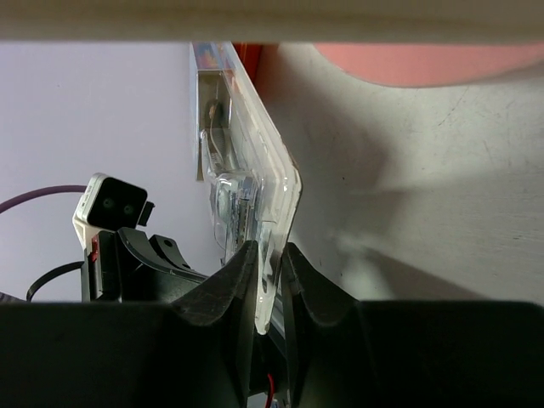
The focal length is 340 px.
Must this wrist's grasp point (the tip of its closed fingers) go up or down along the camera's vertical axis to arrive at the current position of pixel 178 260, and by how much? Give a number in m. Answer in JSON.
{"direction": "down", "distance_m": 0.025}

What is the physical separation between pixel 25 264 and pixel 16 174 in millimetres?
145

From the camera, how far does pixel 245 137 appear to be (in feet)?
0.524

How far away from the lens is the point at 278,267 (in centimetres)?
13.7

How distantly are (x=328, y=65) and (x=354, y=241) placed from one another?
8.1cm

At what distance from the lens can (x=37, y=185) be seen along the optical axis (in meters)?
0.534

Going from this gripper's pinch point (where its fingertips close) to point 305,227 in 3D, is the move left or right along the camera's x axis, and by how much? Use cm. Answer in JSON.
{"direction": "right", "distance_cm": 2.5}

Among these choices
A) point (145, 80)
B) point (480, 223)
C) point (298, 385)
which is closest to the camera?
point (298, 385)

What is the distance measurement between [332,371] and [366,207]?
4.10 inches

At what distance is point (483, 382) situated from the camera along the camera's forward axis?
29 mm

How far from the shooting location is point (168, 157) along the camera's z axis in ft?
1.960

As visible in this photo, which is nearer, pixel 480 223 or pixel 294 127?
pixel 480 223

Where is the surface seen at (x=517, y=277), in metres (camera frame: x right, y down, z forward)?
(0.060, 0.018, 0.081)

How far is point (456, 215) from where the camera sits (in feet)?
0.314

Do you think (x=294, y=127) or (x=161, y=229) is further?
(x=161, y=229)

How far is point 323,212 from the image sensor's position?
18.0 cm

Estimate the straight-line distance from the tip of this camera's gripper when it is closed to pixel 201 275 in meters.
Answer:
0.083

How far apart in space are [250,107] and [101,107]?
1.667 ft

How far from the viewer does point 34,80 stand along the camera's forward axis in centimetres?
52.7

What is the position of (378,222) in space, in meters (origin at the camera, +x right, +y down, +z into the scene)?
(0.043, 0.008, 0.133)

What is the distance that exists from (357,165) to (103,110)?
21.47 inches

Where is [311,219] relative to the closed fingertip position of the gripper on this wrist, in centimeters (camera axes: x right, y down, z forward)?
(2.7, -0.9, 4.8)

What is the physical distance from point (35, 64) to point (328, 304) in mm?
642

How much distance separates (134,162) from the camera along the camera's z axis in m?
0.580

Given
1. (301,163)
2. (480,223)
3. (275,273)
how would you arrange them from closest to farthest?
(480,223) → (275,273) → (301,163)

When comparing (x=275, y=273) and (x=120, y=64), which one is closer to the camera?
(x=275, y=273)

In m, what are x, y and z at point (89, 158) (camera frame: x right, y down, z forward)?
(-0.302, -0.074, 0.556)
